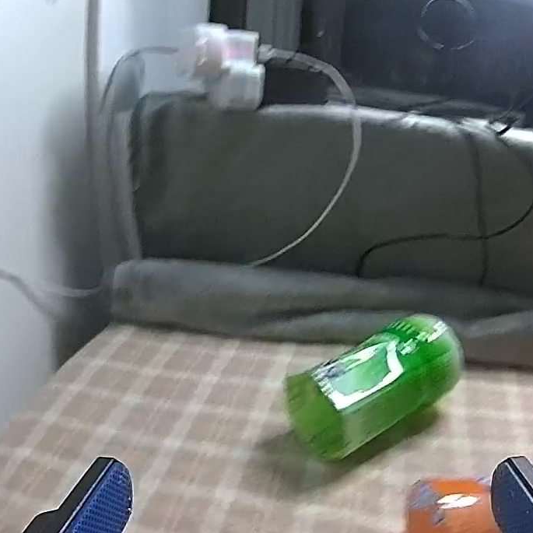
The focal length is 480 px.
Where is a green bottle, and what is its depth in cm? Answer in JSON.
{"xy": [374, 388], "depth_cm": 28.5}
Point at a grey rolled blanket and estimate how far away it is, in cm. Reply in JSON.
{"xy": [320, 295], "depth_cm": 42.1}
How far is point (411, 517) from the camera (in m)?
0.235
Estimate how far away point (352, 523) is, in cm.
25.6
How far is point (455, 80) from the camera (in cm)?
103.9
